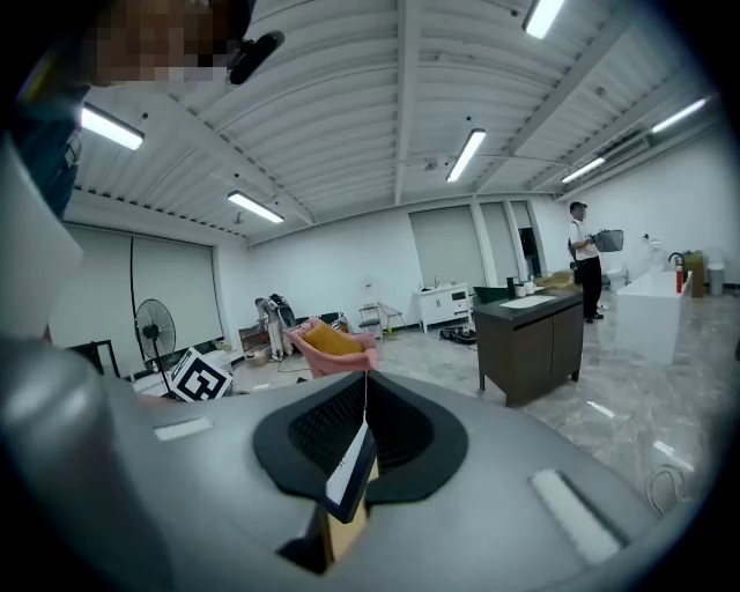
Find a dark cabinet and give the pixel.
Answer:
(533,335)

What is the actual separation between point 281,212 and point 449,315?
3912mm

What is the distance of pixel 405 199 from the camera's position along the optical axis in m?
3.467

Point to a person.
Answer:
[583, 260]

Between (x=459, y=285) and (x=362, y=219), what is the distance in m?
2.488

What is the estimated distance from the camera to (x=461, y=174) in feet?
9.290

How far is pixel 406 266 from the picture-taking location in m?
3.677

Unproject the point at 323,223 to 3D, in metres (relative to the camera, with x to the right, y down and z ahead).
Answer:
(-1.056, -1.574, 3.824)

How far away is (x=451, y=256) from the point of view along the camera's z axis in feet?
12.112

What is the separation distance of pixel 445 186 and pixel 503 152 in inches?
54.87

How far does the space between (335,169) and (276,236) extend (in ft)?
7.718

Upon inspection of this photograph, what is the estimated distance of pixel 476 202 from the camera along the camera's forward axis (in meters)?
3.529

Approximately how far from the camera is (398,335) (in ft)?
11.159

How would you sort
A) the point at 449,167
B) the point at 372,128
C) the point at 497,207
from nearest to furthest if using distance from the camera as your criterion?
1. the point at 372,128
2. the point at 449,167
3. the point at 497,207

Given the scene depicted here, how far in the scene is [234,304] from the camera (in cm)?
335.5

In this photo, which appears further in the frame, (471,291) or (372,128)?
(471,291)

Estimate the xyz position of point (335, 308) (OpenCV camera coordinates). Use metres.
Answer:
(-0.739, 0.363, 3.856)

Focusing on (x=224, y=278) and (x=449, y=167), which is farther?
(x=224, y=278)

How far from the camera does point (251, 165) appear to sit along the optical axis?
1687mm
